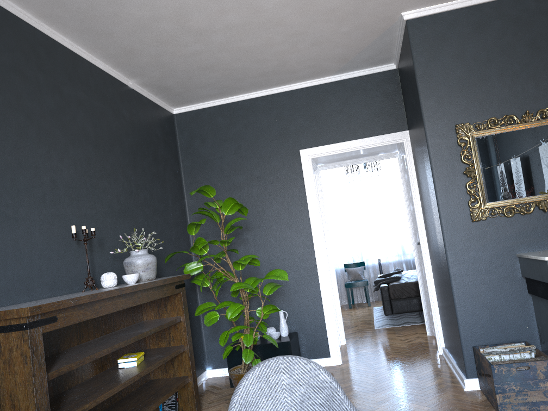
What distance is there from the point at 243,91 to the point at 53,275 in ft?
9.73

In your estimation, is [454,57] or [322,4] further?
[454,57]

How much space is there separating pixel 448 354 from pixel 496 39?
9.05 feet

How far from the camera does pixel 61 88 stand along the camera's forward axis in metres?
3.40

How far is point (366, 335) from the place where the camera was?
6235 millimetres

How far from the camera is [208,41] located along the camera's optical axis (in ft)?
12.8

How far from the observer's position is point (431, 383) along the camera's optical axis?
3.92 metres

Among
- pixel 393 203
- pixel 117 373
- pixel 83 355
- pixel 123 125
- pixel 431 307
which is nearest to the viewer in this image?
pixel 83 355

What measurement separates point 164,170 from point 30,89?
1.99m

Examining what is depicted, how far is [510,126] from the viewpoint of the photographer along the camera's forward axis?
3691 millimetres

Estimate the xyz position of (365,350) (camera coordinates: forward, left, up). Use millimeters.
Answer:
(5380, -1027, -1631)

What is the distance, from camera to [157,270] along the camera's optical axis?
14.6 ft

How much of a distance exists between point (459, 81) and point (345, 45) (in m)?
1.10

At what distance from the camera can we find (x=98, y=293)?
2.60m

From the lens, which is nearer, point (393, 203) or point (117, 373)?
point (117, 373)

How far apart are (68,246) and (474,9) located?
3.52 m

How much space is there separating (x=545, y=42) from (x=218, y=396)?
4.04 metres

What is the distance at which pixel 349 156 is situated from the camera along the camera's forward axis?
571 centimetres

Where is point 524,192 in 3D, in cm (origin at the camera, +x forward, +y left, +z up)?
(365, -190, 10)

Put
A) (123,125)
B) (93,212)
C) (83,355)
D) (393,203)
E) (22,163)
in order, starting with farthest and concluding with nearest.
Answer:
(393,203) > (123,125) > (93,212) > (22,163) > (83,355)

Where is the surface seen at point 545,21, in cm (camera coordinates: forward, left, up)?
(372, -209, 141)

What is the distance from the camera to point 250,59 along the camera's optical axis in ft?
14.4

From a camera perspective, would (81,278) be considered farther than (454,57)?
No
